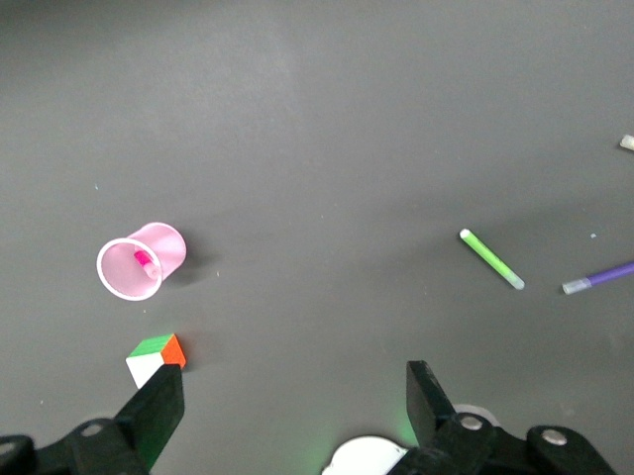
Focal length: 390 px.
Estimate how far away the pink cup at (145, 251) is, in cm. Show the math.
Actual size ≈ 12.6 cm
Edge pixels: (108, 289), (172, 226)
Size in the image = √((172 − 108)² + (289 − 226)²) = 90 px
Depth = focal length × actual size ÷ size in the image = 390 × 12.6 ÷ 90 = 54.6 cm
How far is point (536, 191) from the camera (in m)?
0.550
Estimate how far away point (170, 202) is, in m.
0.585
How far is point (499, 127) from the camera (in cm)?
52.7
